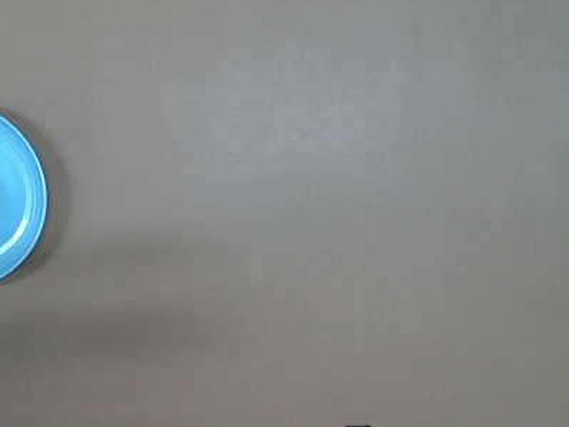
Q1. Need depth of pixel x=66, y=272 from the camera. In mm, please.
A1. About 582 millimeters.

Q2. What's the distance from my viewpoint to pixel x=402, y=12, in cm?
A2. About 61.3 centimeters.

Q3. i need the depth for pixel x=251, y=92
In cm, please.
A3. About 59.6 centimeters.

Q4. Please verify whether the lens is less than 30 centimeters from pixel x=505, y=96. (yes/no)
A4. No.

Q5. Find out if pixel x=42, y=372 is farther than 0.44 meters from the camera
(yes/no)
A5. Yes.

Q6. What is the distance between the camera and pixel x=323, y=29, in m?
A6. About 0.602 meters.

